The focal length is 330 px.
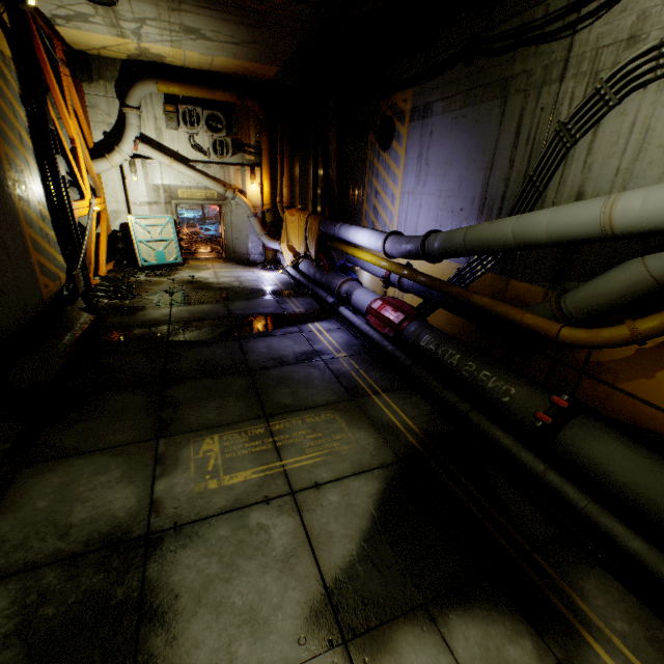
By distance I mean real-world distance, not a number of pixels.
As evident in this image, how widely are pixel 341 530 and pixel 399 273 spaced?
5308 millimetres

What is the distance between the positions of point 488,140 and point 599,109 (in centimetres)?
193

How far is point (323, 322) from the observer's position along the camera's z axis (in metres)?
8.95

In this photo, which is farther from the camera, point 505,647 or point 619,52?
point 619,52

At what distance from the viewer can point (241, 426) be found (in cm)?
490

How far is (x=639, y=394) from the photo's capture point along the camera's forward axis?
4.40 m

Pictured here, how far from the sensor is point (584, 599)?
2.98m

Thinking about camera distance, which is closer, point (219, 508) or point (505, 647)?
point (505, 647)

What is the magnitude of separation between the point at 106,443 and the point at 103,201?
11.7 metres

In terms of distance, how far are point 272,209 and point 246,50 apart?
5.50 meters

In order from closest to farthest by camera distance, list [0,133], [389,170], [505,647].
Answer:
[505,647], [0,133], [389,170]

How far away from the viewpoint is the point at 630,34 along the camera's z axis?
409 cm

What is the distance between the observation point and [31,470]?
4.00 m

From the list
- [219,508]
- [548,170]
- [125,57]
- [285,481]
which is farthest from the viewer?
[125,57]

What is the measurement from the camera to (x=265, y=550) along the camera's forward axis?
10.7 feet

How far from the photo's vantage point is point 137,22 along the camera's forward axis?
29.0 feet

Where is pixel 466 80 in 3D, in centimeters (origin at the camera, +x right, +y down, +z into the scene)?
(261, -488, 644)

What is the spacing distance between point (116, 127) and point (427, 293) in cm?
1314

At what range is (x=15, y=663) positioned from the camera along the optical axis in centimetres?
241

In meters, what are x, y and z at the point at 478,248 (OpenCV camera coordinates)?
(2.27, -1.29, 5.14)

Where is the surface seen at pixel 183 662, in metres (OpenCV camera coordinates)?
(-1.10, 2.45, 2.46)

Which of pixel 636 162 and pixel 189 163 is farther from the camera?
pixel 189 163

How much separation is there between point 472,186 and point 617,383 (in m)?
4.27
